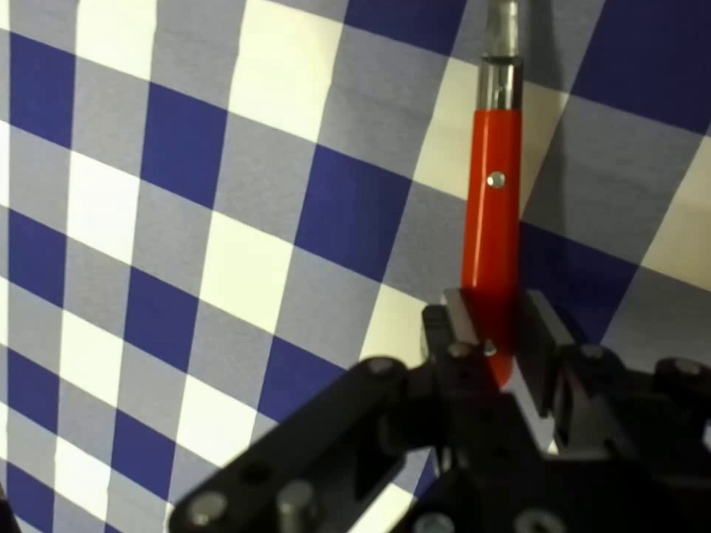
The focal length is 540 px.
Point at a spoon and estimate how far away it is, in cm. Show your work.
Pixel: (492, 213)
Opposite edges: (467, 190), (519, 192)
Size in the image = sqrt((519 - 467)^2 + (192 - 190)^2) = 52 px
Physical size ≈ 1.5 cm
Distance = focal length * physical size / size in the image = 540 * 1.5 / 52 = 15.6 cm
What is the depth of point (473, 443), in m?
0.09
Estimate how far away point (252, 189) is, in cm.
22.9
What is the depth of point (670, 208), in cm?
17.1
